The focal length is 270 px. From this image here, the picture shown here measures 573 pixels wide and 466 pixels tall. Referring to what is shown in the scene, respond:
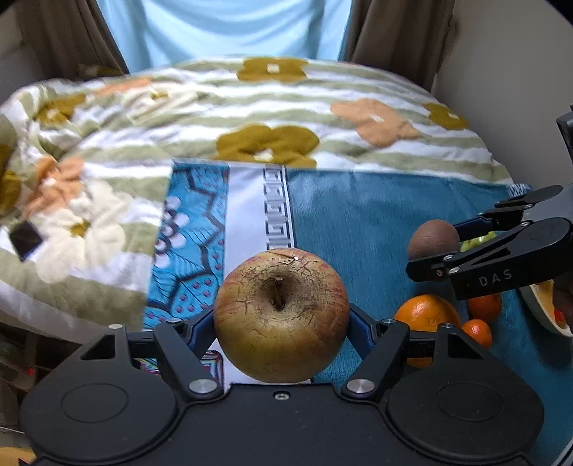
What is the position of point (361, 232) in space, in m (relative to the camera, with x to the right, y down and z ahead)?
(0.081, -0.017, 0.265)

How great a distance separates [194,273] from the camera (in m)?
0.22

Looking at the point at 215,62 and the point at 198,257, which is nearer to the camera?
the point at 198,257

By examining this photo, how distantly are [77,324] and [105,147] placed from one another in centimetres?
52.4

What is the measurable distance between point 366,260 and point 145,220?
43.2 cm

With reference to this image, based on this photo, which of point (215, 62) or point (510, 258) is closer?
point (510, 258)

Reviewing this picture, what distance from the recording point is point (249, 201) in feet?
0.90

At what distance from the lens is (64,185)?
53.6cm

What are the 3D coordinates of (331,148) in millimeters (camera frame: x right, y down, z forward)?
(125, -255, 643)

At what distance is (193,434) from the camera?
4.5 cm

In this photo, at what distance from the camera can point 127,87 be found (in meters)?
0.74

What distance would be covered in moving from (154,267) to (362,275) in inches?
7.46

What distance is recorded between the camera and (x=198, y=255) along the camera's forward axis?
0.23 meters

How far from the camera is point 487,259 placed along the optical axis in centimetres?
13.1

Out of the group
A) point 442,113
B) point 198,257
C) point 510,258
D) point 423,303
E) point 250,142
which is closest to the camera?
point 510,258

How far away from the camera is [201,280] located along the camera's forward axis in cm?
22.1

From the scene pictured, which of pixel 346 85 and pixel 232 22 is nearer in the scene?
pixel 346 85

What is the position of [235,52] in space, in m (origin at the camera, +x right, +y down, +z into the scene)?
(-0.250, -1.052, 1.137)

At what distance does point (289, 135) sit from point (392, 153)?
29.7 centimetres

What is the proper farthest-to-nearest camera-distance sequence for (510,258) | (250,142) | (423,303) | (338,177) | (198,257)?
1. (250,142)
2. (338,177)
3. (198,257)
4. (423,303)
5. (510,258)

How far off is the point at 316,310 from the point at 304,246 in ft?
0.45

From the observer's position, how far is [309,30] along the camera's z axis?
108.6cm

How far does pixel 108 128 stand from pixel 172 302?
0.78 meters
